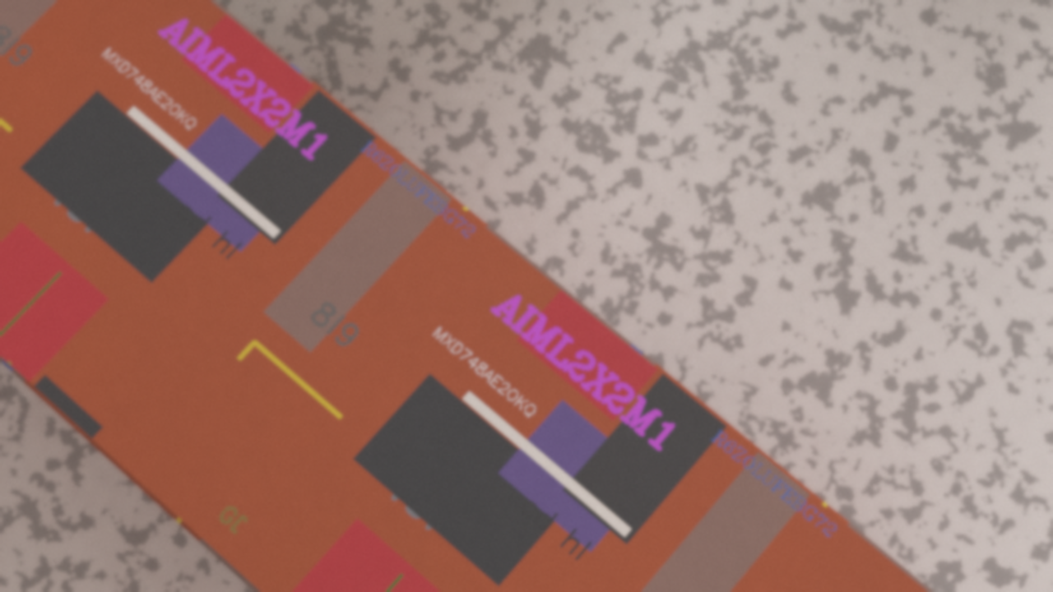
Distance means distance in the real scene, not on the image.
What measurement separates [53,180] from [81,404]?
0.131 ft

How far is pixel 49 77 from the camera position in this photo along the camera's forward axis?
0.302 metres

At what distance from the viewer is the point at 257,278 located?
292 mm

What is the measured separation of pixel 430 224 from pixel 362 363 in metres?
0.027

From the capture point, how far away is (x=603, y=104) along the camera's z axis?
1.213 ft

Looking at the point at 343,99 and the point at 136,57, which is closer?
the point at 136,57

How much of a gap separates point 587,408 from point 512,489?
1.8 centimetres

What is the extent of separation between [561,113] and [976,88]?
0.292 feet

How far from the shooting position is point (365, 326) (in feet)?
0.949

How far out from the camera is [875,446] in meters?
0.349

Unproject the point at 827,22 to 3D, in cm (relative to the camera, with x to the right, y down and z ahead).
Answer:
(6.5, -5.9, 37.4)

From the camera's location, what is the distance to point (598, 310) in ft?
1.172

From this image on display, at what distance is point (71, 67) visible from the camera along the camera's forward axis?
0.303m

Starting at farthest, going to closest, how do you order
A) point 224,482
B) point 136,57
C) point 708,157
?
point 708,157, point 136,57, point 224,482

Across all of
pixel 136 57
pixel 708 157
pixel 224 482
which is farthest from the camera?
pixel 708 157

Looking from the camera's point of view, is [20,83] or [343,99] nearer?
[20,83]

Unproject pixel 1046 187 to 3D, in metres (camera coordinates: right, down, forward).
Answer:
(0.109, -0.023, 0.363)

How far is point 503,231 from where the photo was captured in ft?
1.188

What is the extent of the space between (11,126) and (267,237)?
0.050 m

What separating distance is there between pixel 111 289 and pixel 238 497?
0.139 ft

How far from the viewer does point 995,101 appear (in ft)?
1.210

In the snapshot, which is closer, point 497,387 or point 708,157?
point 497,387

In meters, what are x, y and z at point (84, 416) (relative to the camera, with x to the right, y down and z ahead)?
(-0.073, 0.020, 0.286)
